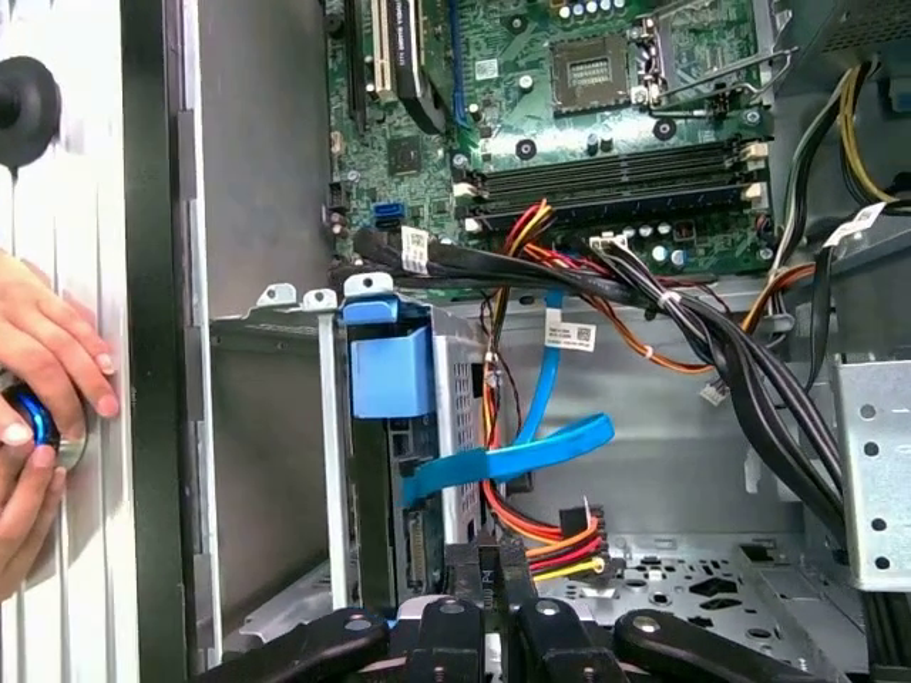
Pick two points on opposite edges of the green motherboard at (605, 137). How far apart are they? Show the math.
Actual size ≈ 24.2 cm
Opposite edges: (332, 137), (769, 137)
Size in the image = 769 − 332 = 437 px
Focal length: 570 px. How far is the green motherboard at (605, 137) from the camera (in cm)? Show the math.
Distance from the camera = focal length × actual size / size in the image = 570 × 24.2 / 437 = 31.6 cm
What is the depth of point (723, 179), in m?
0.288
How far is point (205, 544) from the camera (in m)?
0.188
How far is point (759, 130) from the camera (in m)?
0.290
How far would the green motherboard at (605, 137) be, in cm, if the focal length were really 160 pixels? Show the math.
Distance from the camera = focal length × actual size / size in the image = 160 × 24.2 / 437 = 8.9 cm
